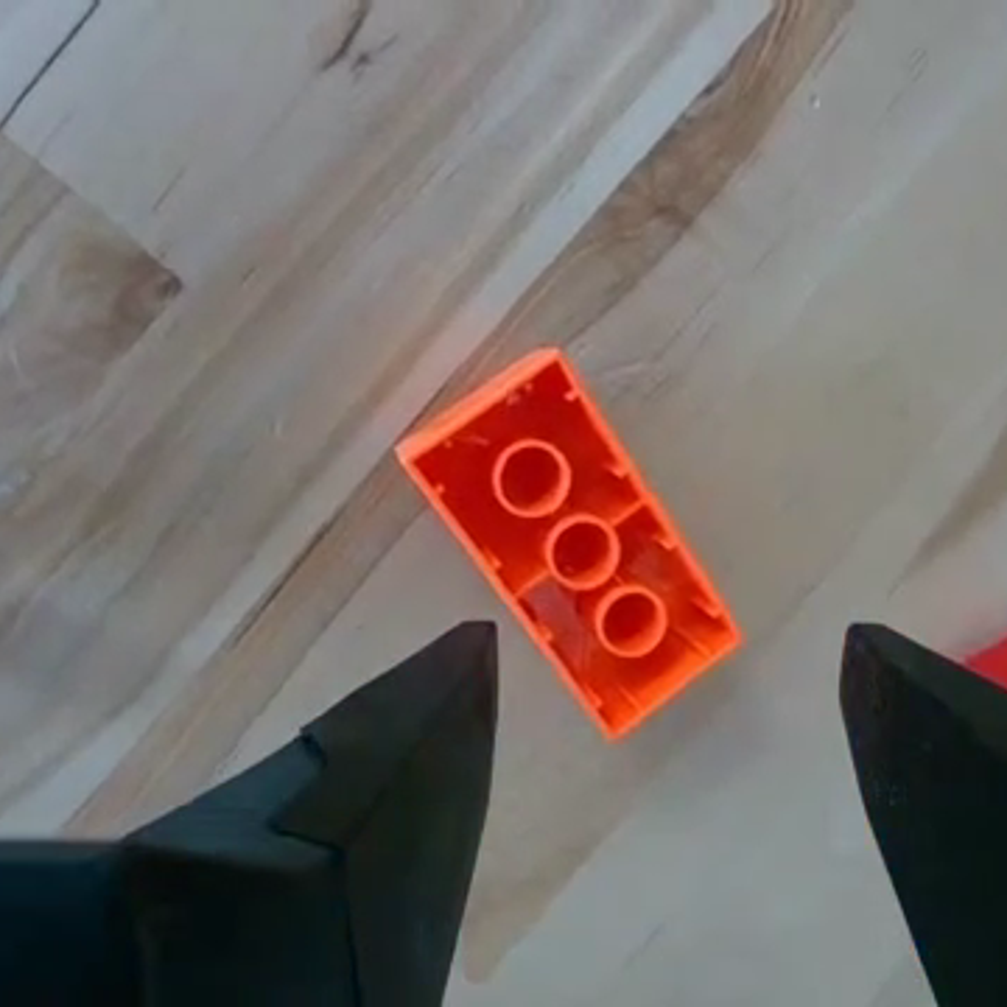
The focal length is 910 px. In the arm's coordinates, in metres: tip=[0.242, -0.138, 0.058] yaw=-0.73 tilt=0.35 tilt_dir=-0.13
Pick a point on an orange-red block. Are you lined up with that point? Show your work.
Orange-red block: pixel (518, 462)
Going straight down, the gripper lands at: (574, 576)
Gap right in the image ~ -0.010 m
Gap up in the image ~ 0.020 m
Image right, in the arm's axes = (cos(yaw), sin(yaw)) = (cos(-0.73), sin(-0.73)) = (0.745, -0.667)
Image up, in the arm's axes = (-sin(yaw), cos(yaw)) = (0.667, 0.745)
Move = gap right * image right + gap up * image up = -0.010 * (0.745, -0.667) + 0.020 * (0.667, 0.745) = (0.006, 0.022) m
New position = tip + move = (0.242, -0.138) + (0.006, 0.022) = (0.248, -0.116) m
Distance to move = sqrt(0.006**2 + 0.022**2) = 0.023 m
Lined up (within 0.02 m)? 0.023 >= 0.02, so no
